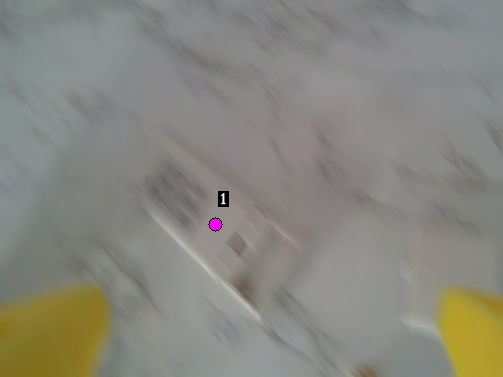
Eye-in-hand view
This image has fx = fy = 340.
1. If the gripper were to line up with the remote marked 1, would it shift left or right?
Left.
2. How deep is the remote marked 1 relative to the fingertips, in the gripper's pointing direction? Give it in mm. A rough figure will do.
120mm.
